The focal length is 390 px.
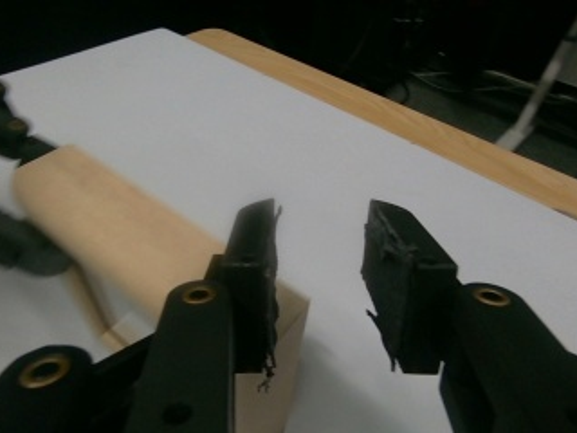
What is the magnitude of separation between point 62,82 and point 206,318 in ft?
1.552

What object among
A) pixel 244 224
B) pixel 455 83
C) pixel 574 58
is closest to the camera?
pixel 244 224

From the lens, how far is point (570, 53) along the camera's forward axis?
1.379m

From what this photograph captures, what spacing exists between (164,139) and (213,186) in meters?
0.084

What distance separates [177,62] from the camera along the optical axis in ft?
1.596

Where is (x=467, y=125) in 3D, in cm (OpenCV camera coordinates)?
(74.1, -37.6, 162.2)

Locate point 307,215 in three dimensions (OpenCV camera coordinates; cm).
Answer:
(1.5, -0.1, 31.1)

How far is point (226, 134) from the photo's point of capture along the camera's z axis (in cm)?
38.3

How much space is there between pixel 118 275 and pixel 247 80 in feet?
1.267

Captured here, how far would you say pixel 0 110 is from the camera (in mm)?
168

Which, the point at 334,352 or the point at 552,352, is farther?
the point at 334,352

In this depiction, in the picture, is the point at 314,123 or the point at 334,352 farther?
the point at 314,123

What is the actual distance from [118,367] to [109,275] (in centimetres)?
6.8

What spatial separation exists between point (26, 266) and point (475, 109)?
188.2cm

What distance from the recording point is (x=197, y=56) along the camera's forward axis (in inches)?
19.71

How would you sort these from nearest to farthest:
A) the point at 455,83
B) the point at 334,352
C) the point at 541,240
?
the point at 334,352 < the point at 541,240 < the point at 455,83

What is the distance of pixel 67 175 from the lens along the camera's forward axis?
146 millimetres

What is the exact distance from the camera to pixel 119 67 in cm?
46.6

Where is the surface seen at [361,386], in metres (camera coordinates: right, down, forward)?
(0.041, 0.095, 0.219)

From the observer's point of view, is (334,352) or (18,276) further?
(18,276)

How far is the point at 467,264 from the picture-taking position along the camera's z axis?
287mm

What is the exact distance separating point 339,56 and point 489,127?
691 mm

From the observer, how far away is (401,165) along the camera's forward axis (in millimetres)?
367
